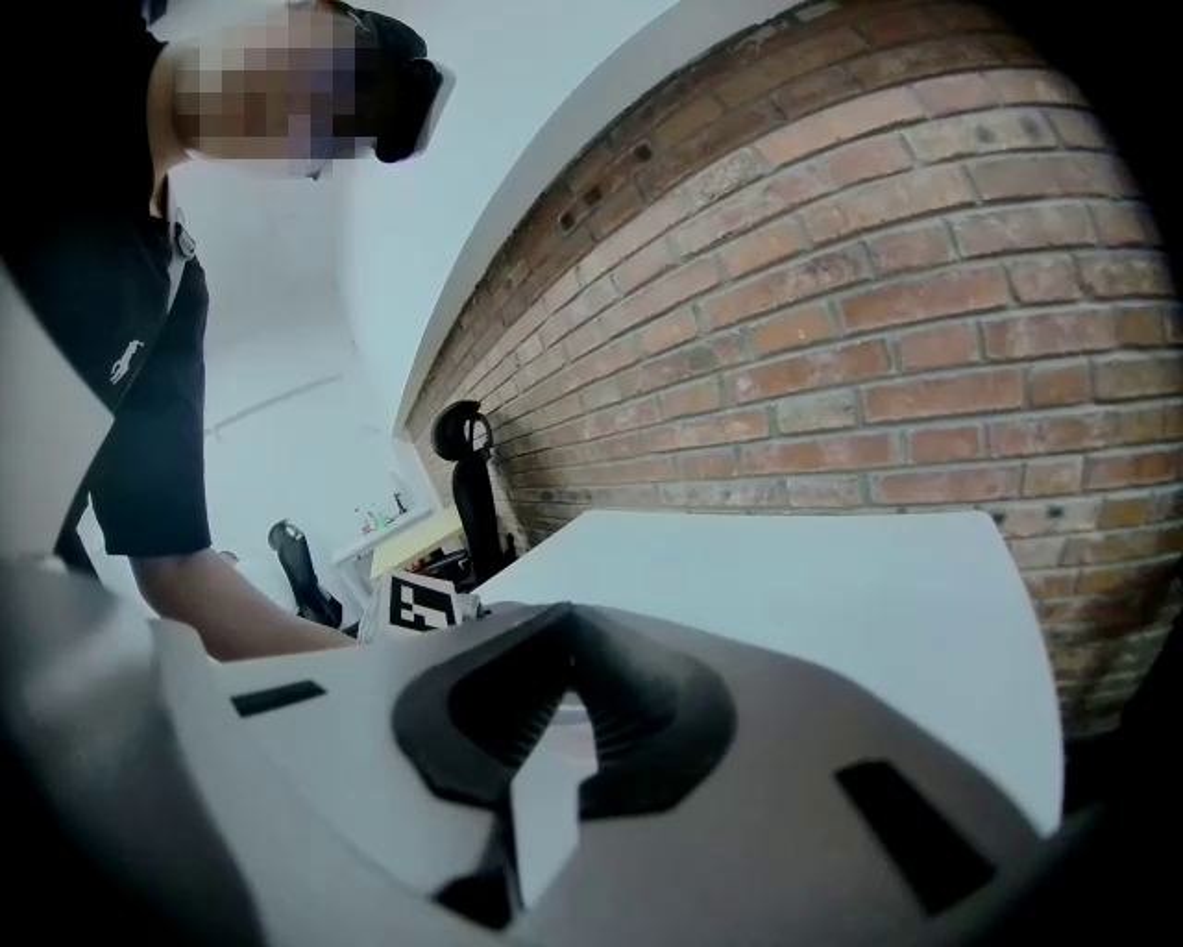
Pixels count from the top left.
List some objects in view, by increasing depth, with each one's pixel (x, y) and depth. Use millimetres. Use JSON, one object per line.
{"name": "black and white marker board", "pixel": [409, 602], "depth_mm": 169}
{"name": "black office chair", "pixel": [463, 435], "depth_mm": 760}

